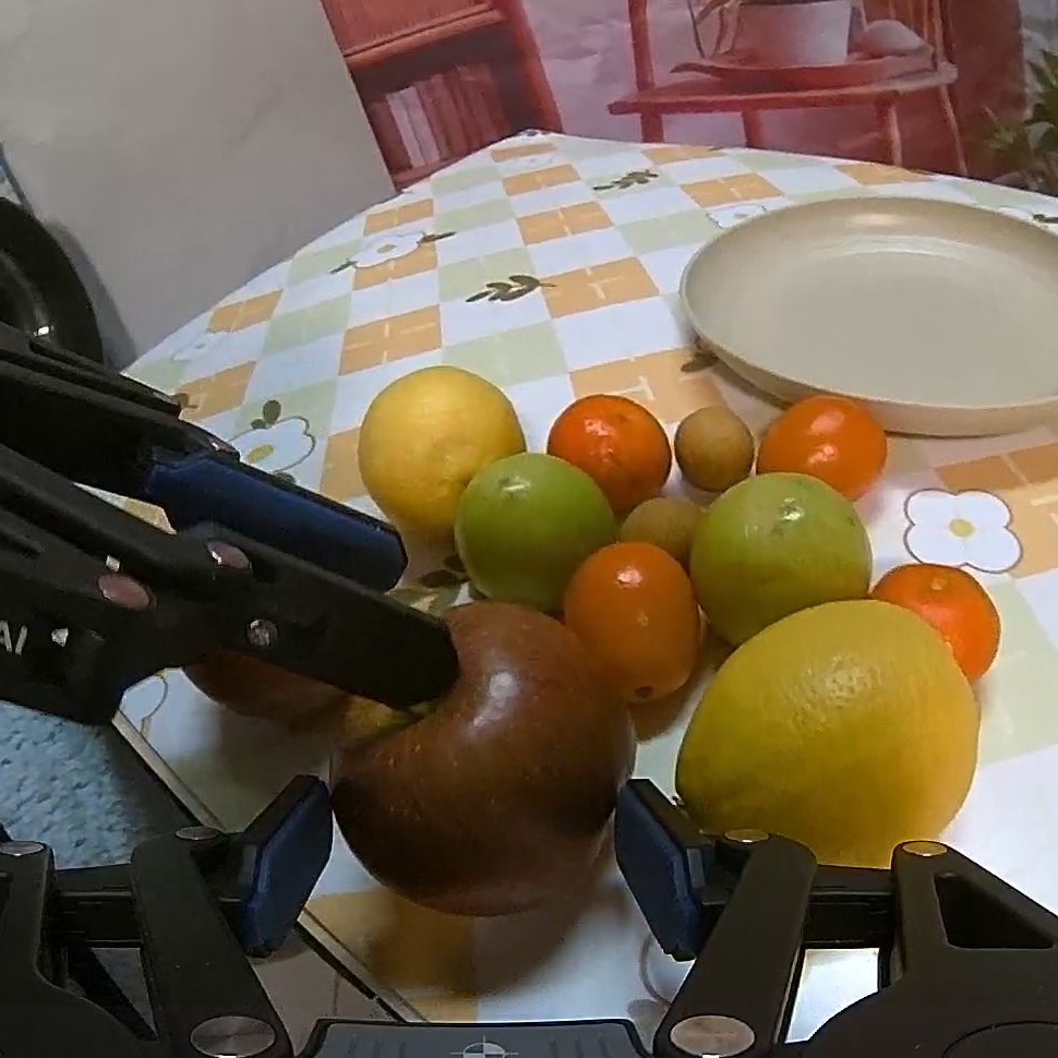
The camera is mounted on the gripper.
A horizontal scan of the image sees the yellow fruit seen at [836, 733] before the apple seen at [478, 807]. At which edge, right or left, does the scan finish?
left

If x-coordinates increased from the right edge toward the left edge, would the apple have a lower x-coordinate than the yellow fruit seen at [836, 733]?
no

